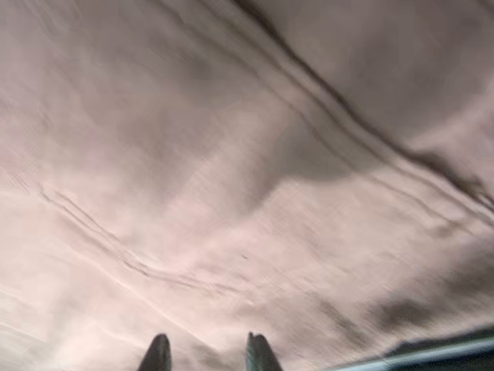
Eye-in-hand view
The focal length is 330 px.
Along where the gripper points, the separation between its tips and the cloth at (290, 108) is 28 millimetres.
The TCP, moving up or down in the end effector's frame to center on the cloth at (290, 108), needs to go 59 millimetres up.
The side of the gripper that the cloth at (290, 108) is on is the right.
